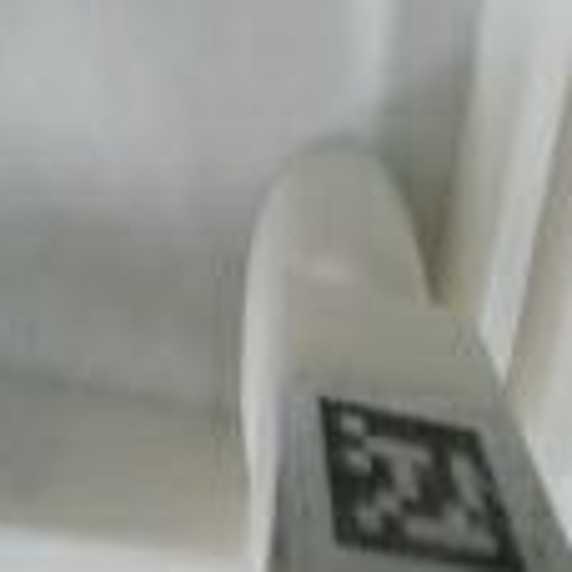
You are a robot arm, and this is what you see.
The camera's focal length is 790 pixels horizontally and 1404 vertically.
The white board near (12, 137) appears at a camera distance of 5 in.
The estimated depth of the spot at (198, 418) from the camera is 6 in.
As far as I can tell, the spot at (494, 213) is 5 in from the camera.
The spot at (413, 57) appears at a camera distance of 5 in.
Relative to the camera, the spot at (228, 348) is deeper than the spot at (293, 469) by 3 in.
